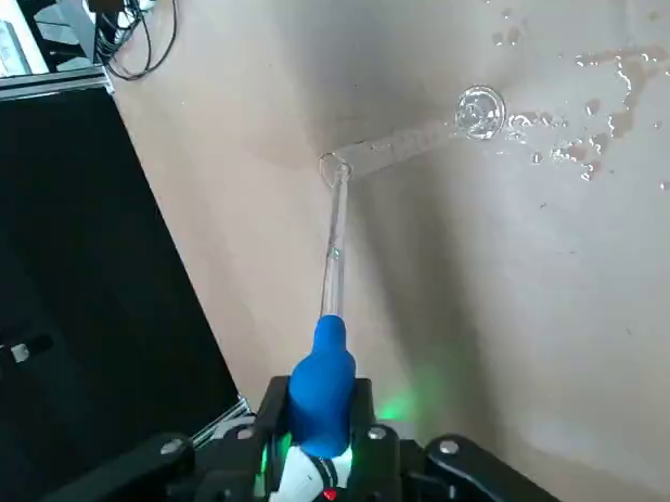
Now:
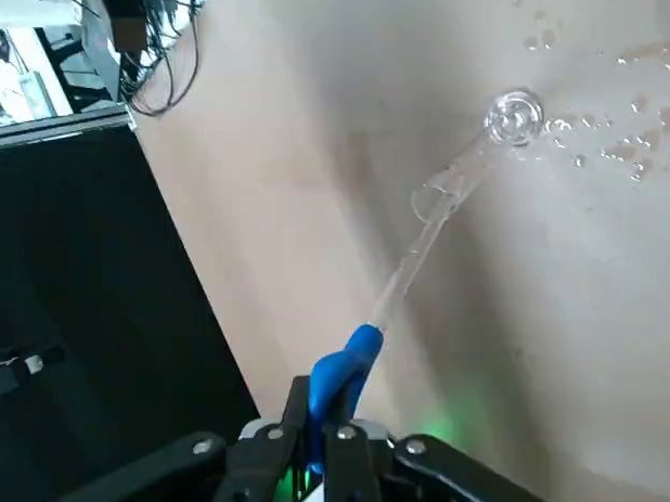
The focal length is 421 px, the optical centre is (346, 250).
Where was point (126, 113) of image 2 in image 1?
[103, 75]
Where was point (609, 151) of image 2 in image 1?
[564, 150]
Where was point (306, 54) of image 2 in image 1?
[284, 31]
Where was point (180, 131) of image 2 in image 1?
[159, 99]
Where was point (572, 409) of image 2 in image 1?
[521, 388]
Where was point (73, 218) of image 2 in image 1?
[48, 182]
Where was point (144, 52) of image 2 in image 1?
[121, 13]
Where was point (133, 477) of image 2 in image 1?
on the gripper
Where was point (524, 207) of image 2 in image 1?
[485, 198]
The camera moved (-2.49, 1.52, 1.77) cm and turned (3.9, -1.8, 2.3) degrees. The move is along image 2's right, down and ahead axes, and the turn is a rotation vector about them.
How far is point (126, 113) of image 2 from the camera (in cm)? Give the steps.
Same point in image 1: (103, 75)
Lens distortion: small
Without the rotation = (103, 75) rotated by (-3.9, 1.8, -2.3) degrees = (120, 120)
Disparity in y = 120 - 113 = 7 px, too small to triangulate
Estimated depth ≈ 122.6 cm
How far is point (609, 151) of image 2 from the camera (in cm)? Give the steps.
Same point in image 1: (564, 150)
Lens distortion: small
Without the rotation = (564, 150) rotated by (-3.9, 1.8, -2.3) degrees = (574, 170)
Disparity in x = 574 - 609 = -35 px
Pixels from centre = 574 - 346 = 228 px
Depth = (focal length · move right - pixels from centre · move ahead) / disparity = (421 · (-2.49) - 228 · 1.77) / (-35) = (-1048.29 - 403.56) / (-35) = -1451.85 / (-35) = 41.5 cm
